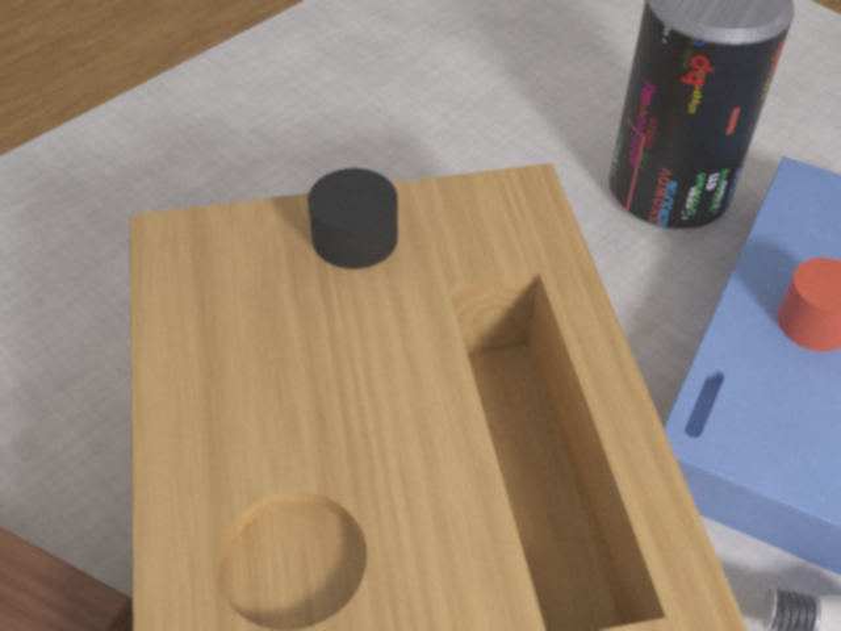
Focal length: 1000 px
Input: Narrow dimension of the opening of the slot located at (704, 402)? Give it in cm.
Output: 0.7 centimeters
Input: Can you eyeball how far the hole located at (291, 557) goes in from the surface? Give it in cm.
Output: 0.9 centimeters
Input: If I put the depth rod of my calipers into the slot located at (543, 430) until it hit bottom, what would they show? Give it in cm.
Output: 4.7 centimeters
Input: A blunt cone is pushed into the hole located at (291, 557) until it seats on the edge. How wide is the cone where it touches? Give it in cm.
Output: 4.8 centimeters
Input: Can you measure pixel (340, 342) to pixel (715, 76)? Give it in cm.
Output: 21.2 centimeters
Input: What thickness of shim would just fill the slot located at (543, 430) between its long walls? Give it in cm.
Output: 3.7 centimeters
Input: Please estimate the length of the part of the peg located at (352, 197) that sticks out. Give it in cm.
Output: 2.2 centimeters
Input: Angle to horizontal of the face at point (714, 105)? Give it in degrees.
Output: 90°
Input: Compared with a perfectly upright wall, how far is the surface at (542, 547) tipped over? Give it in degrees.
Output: 90°
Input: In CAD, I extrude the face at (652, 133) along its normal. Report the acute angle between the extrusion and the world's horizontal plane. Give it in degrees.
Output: 0°
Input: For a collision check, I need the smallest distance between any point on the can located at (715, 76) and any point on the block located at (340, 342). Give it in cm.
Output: 7.0 centimeters
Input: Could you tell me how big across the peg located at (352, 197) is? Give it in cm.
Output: 3.5 centimeters
